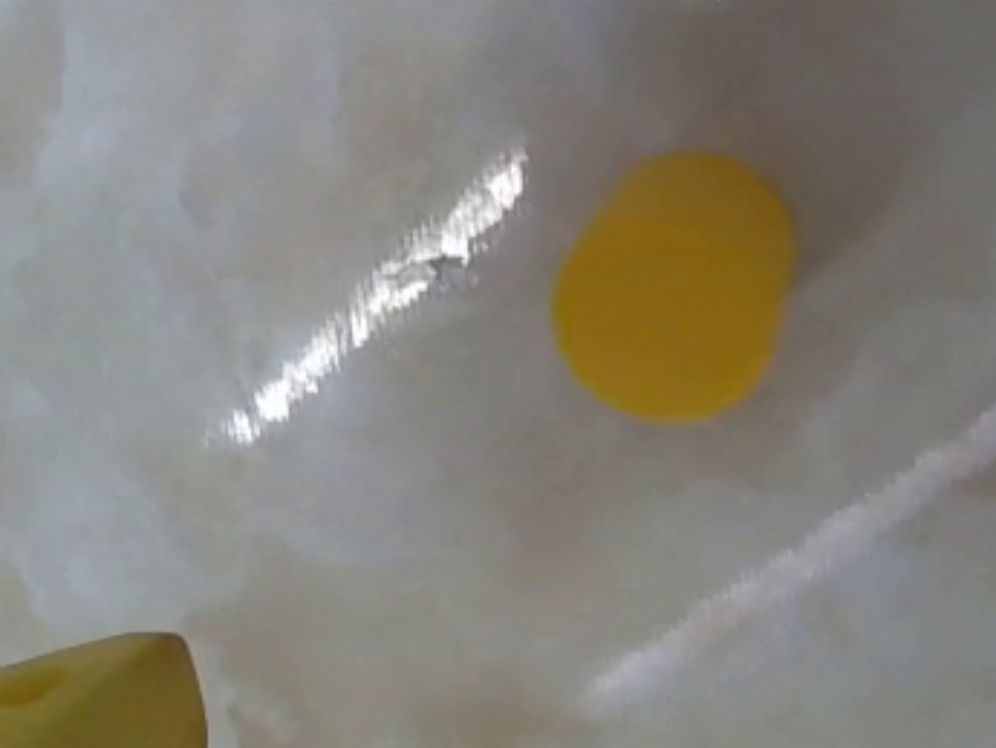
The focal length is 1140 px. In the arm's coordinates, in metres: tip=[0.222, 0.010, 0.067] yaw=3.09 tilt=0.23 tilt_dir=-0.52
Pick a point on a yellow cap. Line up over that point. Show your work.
Yellow cap: at (674, 278)
Where the gripper would land: (763, 377)
Gap right in the image ≈ -0.007 m
Gap up in the image ≈ 0.022 m
Image right, in the arm's axes = (cos(yaw), sin(yaw)) = (cos(3.09), sin(3.09)) = (-0.999, 0.052)
Image up, in the arm's axes = (-sin(yaw), cos(yaw)) = (-0.052, -0.999)
Move = gap right × image right + gap up × image up = -0.007 × (-0.999, 0.052) + 0.022 × (-0.052, -0.999) = (0.006, -0.022) m
Target = tip + move = (0.222, 0.010) + (0.006, -0.022) = (0.228, -0.012) m
Length of the move = √(0.006² + (-0.022)²) = 0.023 m
Lined up already (within 0.02 m)? 0.023 ≥ 0.02, so no
